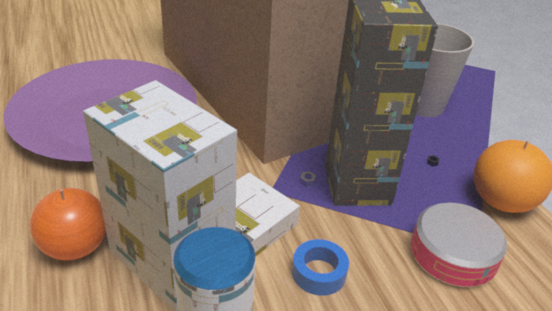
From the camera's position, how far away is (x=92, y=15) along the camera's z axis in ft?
3.051

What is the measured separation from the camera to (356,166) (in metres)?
0.555

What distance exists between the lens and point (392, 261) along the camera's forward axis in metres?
0.532

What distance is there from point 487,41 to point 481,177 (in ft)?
6.459

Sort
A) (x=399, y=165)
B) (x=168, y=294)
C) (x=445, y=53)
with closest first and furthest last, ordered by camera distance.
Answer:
(x=168, y=294)
(x=399, y=165)
(x=445, y=53)

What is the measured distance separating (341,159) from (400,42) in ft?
0.437

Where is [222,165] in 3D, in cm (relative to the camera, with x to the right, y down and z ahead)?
(-4.1, 0.8, 42.2)

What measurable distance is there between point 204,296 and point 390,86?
0.872ft

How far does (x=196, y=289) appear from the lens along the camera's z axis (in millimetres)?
337

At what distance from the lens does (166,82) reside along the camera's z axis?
0.742 metres

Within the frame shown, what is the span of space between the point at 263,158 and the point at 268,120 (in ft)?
0.175

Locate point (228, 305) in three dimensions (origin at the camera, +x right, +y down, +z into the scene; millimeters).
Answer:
(-30, 95, 348)

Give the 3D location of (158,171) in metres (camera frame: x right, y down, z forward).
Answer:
(-0.081, 0.011, 0.379)

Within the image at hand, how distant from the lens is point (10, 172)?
0.604 metres

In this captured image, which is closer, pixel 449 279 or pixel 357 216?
pixel 449 279

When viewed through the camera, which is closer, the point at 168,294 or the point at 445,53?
the point at 168,294

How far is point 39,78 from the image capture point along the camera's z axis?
72.0cm

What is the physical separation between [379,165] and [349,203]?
0.059 meters

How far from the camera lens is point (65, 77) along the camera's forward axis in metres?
0.736

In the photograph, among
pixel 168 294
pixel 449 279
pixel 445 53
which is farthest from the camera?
pixel 445 53

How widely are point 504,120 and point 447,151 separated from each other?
4.337 ft

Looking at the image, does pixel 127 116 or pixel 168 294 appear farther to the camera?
pixel 168 294

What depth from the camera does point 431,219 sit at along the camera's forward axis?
530 millimetres
